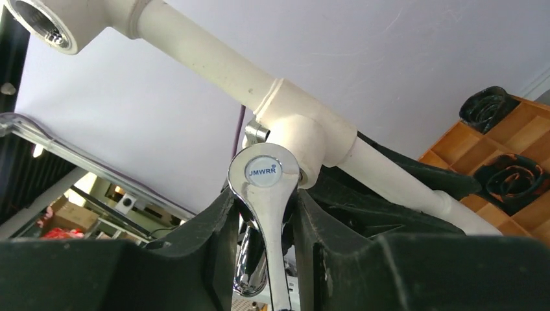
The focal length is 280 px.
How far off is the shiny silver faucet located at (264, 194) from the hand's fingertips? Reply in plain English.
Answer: The straight-line distance between the gripper tips and the shiny silver faucet located at (264, 194) is 1.8 cm.
